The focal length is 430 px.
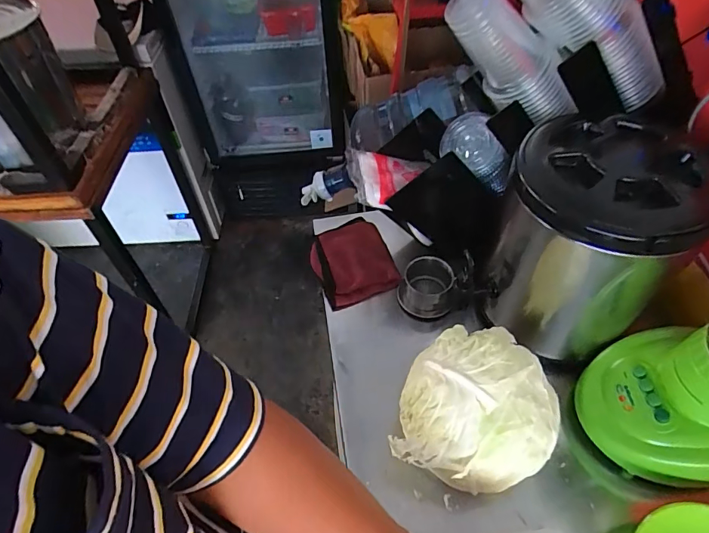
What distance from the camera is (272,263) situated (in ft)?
5.79

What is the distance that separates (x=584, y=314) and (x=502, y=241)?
0.14 meters

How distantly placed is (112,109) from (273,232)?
0.79 m

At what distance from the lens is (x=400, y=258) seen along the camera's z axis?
0.85 metres

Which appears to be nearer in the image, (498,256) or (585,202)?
(585,202)

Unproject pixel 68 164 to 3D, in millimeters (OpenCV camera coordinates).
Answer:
(-611, -218, 923)

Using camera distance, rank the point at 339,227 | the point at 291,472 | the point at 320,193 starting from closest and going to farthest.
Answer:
the point at 291,472 → the point at 339,227 → the point at 320,193

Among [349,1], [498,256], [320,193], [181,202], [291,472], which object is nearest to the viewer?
[291,472]

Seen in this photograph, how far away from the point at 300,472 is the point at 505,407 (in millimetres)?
263

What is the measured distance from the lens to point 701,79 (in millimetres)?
537

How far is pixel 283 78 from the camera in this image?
63.13 inches

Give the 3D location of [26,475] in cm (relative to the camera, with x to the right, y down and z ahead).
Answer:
(-13.1, 8.4, 17.3)

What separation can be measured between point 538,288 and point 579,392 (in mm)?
154

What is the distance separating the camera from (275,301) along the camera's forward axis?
1661mm

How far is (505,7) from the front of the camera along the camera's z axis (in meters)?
0.47

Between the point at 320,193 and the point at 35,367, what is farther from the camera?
the point at 320,193

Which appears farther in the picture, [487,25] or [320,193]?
[320,193]

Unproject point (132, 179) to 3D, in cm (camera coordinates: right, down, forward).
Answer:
(-81.6, -31.9, 158.9)

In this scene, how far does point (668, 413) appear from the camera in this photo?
48.1 centimetres

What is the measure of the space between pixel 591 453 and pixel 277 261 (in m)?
1.35

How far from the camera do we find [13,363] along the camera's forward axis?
0.18 meters

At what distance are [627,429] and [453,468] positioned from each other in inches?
8.68

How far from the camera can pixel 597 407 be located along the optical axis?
0.55 m
